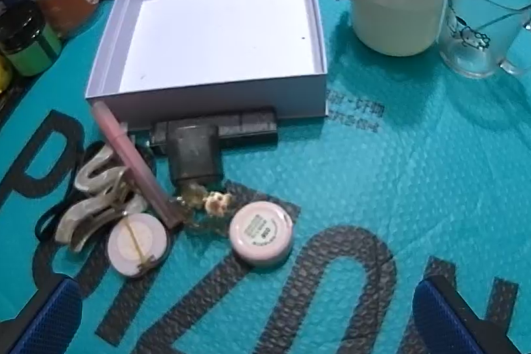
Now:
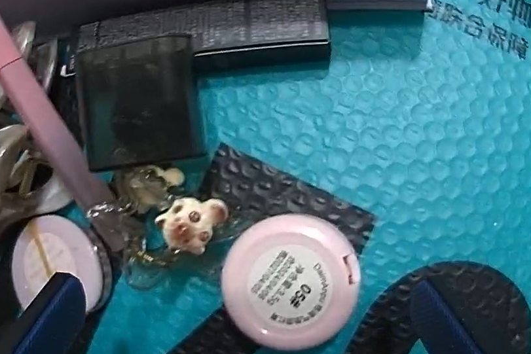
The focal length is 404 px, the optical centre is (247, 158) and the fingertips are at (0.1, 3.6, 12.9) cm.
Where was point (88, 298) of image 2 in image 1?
[158, 252]
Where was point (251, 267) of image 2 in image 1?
[243, 222]
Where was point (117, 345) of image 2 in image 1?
[169, 282]
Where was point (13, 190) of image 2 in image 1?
[116, 199]
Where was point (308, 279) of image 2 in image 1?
[269, 225]
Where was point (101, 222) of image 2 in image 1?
[168, 212]
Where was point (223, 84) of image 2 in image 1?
[228, 152]
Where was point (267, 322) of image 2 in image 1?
[251, 245]
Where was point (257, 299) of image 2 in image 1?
[246, 236]
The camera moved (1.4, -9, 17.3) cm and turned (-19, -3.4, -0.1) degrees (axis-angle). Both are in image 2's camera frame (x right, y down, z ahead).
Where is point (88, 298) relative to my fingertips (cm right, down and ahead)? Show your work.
In image 1: (158, 252)
Lens distortion: significant, but it mostly cancels in the depth
With the camera's turn undone = (158, 252) rotated by (19, 3.4, 0.1) degrees = (185, 116)
Shift in y = 116 - 298 = -182 px
Pixels from centre = 116 - 158 = -42 px
Depth = (focal length * move down - pixels from centre * move ahead) / shift = (404 * (-9) - (-42) * 17.3) / (-182) = (-3636 - (-726.6)) / (-182) = -2909.4 / (-182) = 16.0 cm
Right of the camera ~ -7.0 cm
Down from the camera ~ 6.2 cm
From the fingertips = (right, down, depth) - fingertips = (-7.0, 6.2, 16.0) - (0.1, 3.6, 12.9) = (-7.1, 2.6, 3.1) cm
Would the fingertips close on that exact spot? no
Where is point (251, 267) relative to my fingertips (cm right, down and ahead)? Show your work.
In image 1: (243, 222)
Lens distortion: small
With the camera's turn undone = (243, 222) rotated by (19, 3.4, 0.1) degrees = (267, 87)
Shift in y = 87 - 267 = -180 px
Pixels from centre = 87 - 158 = -71 px
Depth = (focal length * move down - pixels from centre * move ahead) / shift = (404 * (-9) - (-71) * 17.3) / (-180) = (-3636 - (-1228.3)) / (-180) = -2407.7 / (-180) = 13.4 cm
Right of the camera = (x - centre x) * depth / focal length = (251 - 247) * 13.4 / 404 = 0.1 cm
Down from the camera = (y - centre y) * depth / focal length = (267 - 158) * 13.4 / 404 = 3.6 cm
From the fingertips = (right, down, depth) - fingertips = (0.1, 3.6, 13.4) - (0.1, 3.6, 12.9) = (0.0, 0.0, 0.5) cm
Would the fingertips close on that exact spot? yes
